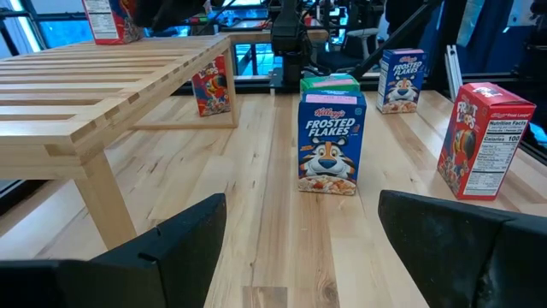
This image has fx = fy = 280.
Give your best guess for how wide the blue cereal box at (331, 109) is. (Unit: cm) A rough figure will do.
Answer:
8 cm
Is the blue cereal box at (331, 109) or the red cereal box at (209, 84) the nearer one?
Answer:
the blue cereal box
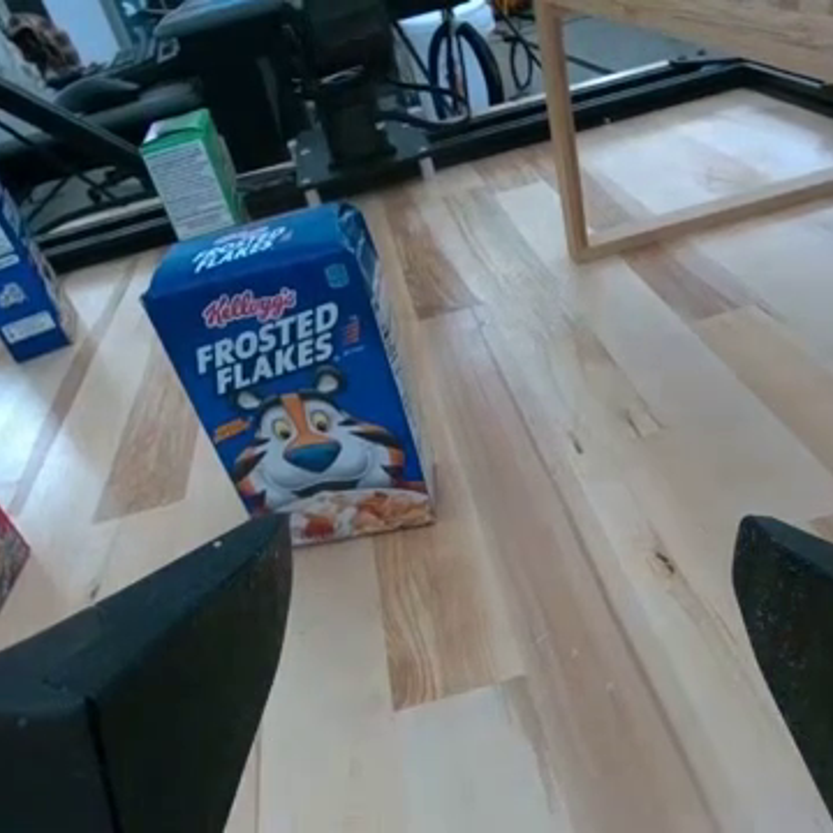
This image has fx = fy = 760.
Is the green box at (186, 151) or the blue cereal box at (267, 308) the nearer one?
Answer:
the blue cereal box
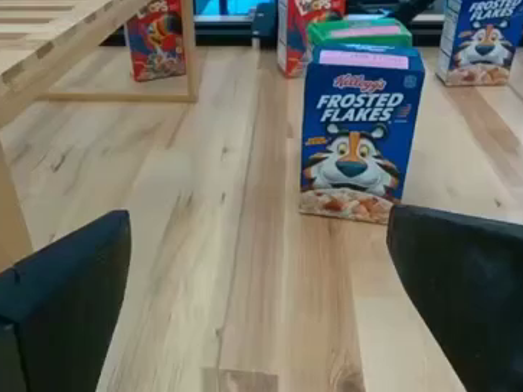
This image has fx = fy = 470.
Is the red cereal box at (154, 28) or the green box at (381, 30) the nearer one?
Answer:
the green box
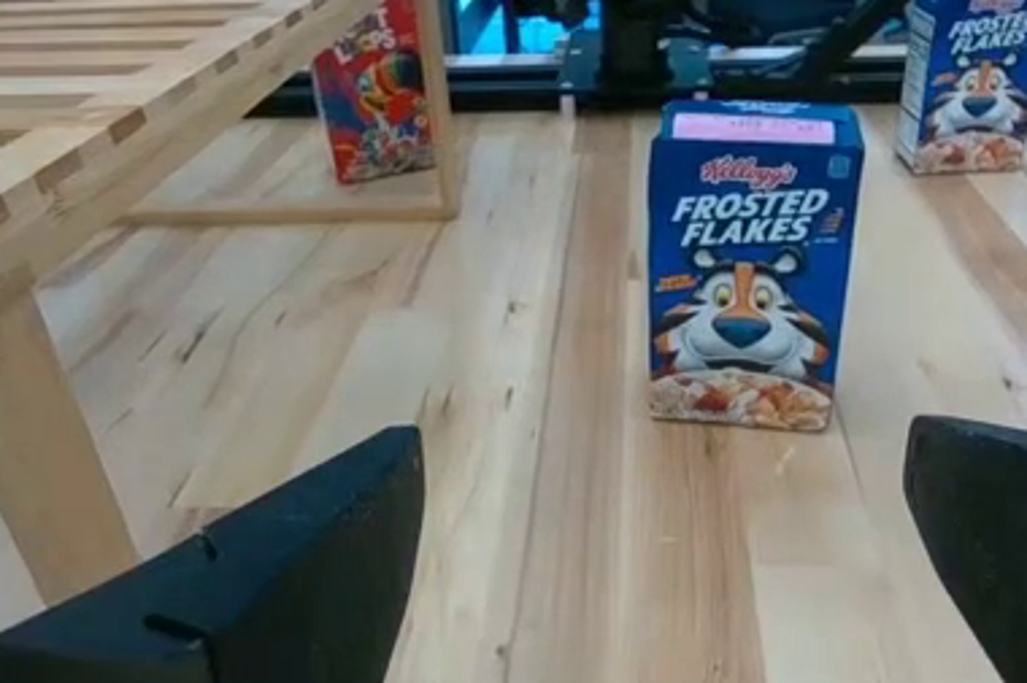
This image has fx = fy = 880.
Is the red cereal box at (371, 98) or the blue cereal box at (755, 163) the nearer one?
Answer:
the blue cereal box
